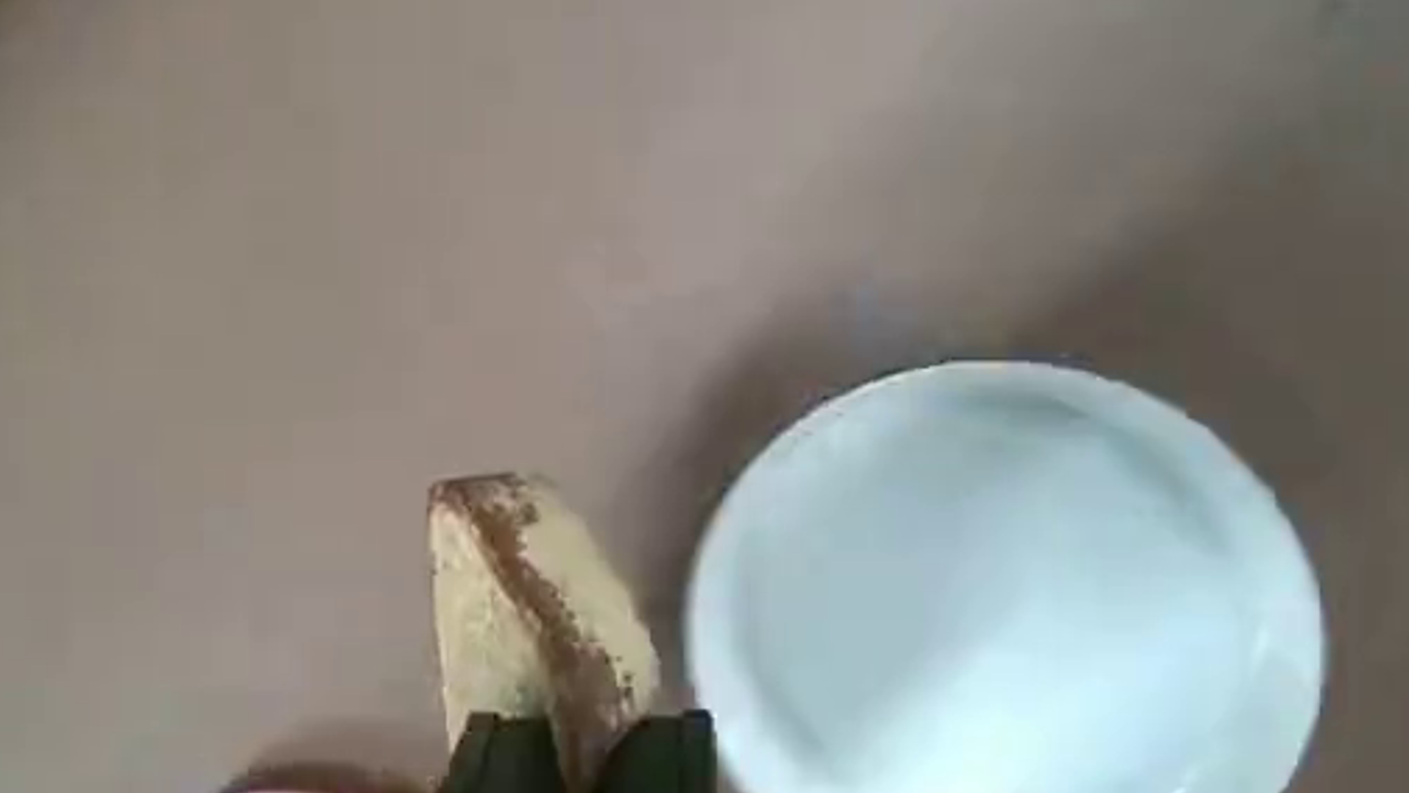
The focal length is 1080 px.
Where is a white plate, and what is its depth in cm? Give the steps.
Pixel: (1005, 635)
Endpoints: (694, 578), (1319, 698)
Apparent size = sqrt((1319 - 694)^2 + (698 - 578)^2) = 636 px
Physical size: about 18.9 cm
Distance = focal length * physical size / apparent size = 1080 * 18.9 / 636 = 32.1 cm
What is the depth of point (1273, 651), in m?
0.315
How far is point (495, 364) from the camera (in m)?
0.368
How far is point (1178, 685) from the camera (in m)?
0.328
